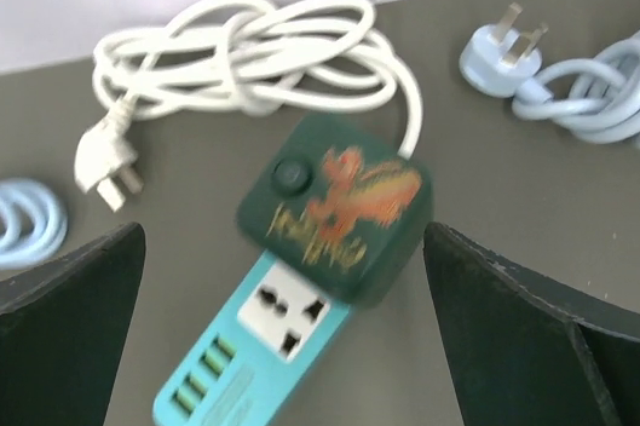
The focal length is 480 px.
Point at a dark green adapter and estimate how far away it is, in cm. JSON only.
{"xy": [339, 206], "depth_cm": 16.5}
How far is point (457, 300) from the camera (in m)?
0.120
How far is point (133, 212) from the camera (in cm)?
28.2
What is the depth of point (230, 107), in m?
0.256
